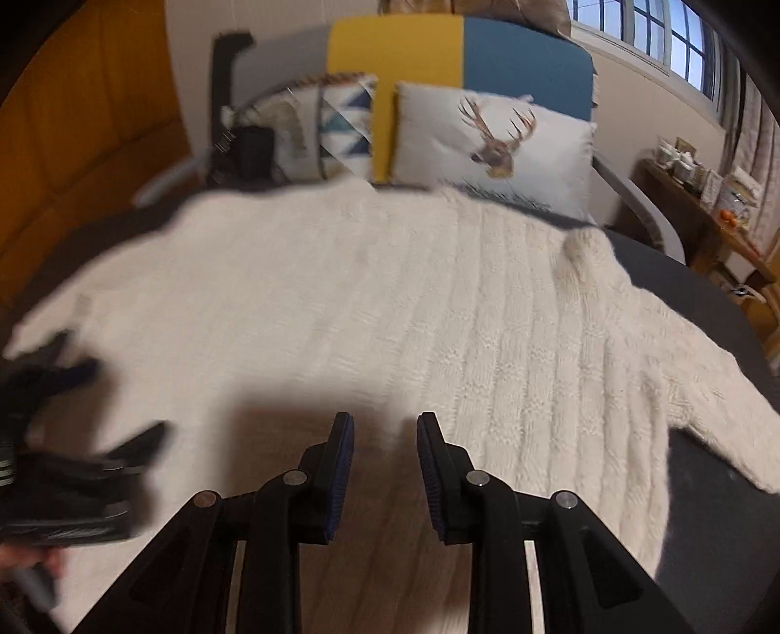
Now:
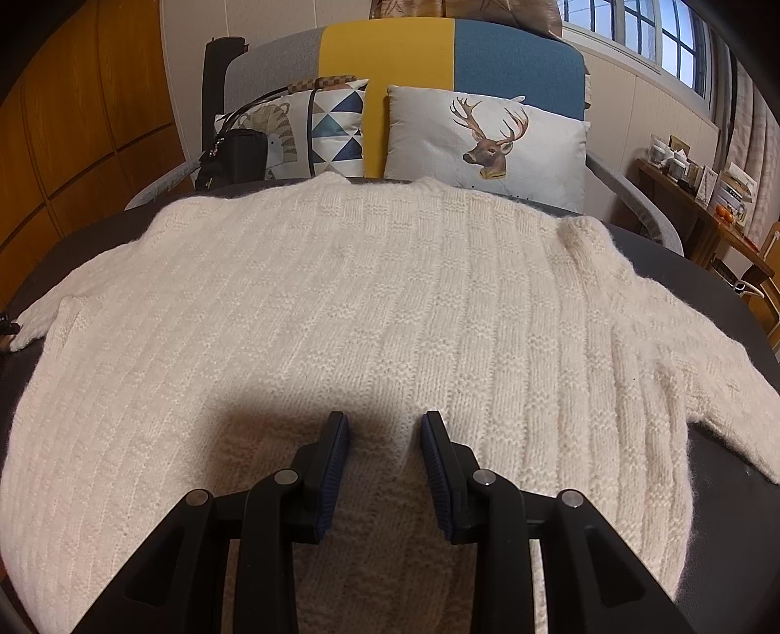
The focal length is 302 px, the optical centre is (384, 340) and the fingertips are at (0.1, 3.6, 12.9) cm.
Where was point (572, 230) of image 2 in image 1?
[576, 244]
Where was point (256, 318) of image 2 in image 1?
[288, 319]
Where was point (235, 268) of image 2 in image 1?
[265, 270]
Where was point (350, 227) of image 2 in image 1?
[374, 236]
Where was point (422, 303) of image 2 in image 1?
[437, 314]
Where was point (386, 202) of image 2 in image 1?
[407, 212]
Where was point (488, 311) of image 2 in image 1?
[495, 323]
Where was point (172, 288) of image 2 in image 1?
[205, 285]
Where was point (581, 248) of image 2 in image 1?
[583, 261]
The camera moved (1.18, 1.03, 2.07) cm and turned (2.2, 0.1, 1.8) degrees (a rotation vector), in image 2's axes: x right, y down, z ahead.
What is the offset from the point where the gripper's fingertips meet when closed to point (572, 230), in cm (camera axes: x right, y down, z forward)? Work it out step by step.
Same point in image 1: (576, 244)
Lens distortion: too large to triangulate
Depth by eye ~ 19.7 cm
Right of the camera ~ 15.3 cm
Down from the camera ~ -8.9 cm
From the fingertips = (right, down, depth) - fingertips = (15.3, -8.9, 19.7) - (0.1, 3.6, 12.9) = (15.2, -12.5, 6.8) cm
Between the fingers? no
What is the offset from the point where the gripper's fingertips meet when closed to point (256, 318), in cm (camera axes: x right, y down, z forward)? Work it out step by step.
Same point in image 1: (288, 319)
Lens distortion: too large to triangulate
Depth by eye ~ 16.3 cm
Right of the camera ~ -7.4 cm
Down from the camera ~ -1.3 cm
From the fingertips = (right, down, depth) - fingertips = (-7.4, -1.3, 16.3) - (0.1, 3.6, 12.9) = (-7.5, -4.9, 3.4) cm
Between the fingers? no
